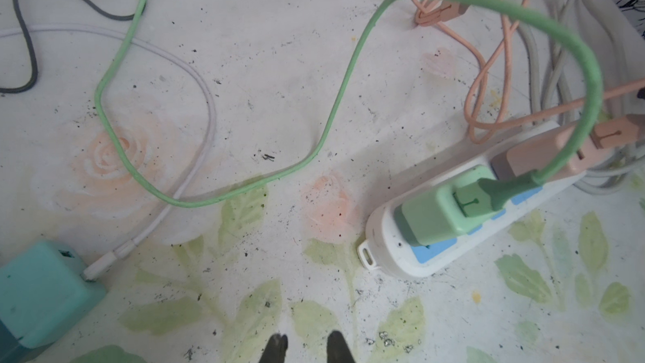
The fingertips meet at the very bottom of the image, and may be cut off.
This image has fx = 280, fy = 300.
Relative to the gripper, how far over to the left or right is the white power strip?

That's 5.3cm right.

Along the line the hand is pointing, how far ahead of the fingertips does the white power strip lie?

8.0cm forward.

